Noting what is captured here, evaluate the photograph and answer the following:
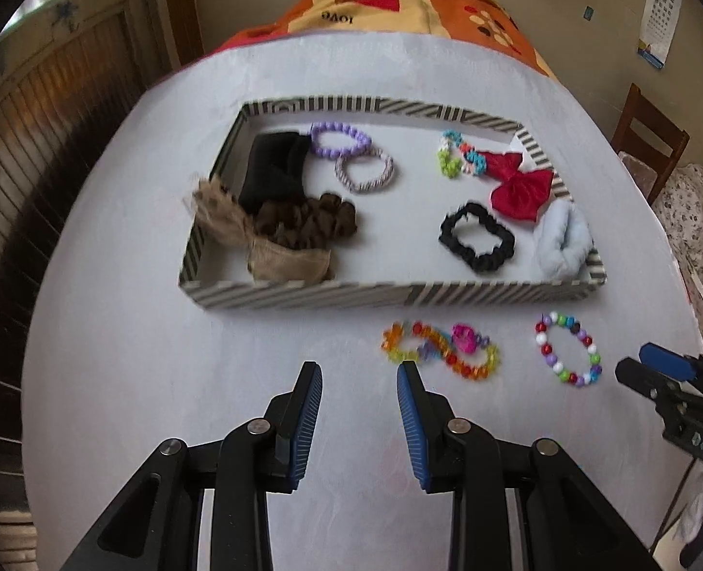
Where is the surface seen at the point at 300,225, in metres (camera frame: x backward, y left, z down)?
(-0.206, 0.036, -0.042)

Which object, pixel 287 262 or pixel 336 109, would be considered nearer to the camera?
pixel 287 262

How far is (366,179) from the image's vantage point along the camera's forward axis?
25.6cm

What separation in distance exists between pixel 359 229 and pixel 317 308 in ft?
0.240

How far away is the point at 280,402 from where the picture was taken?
9.2 cm

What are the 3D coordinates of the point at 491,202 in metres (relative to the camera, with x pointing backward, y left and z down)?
(-0.238, -0.125, -0.075)

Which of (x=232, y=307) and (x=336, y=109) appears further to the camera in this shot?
(x=336, y=109)

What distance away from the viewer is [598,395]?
0.174 m

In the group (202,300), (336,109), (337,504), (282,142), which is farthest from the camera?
(336,109)

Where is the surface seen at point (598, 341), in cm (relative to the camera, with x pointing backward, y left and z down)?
(-19.7, -22.3, 5.0)

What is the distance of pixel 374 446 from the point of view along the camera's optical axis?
0.160 m

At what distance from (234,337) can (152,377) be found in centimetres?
7.1

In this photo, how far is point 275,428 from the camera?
77mm

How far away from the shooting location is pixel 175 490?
50 millimetres

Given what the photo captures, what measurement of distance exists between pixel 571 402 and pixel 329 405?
0.612 ft

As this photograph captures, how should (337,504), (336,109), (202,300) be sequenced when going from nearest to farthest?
(337,504) < (202,300) < (336,109)

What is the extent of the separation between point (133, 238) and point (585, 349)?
16.30 inches

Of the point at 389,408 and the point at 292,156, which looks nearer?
the point at 389,408

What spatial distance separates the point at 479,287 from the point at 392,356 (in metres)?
0.070

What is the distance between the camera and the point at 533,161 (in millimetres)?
272

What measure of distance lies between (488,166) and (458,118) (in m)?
0.077

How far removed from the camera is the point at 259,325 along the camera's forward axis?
0.190 meters

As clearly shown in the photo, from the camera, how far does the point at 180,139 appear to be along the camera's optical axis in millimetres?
282
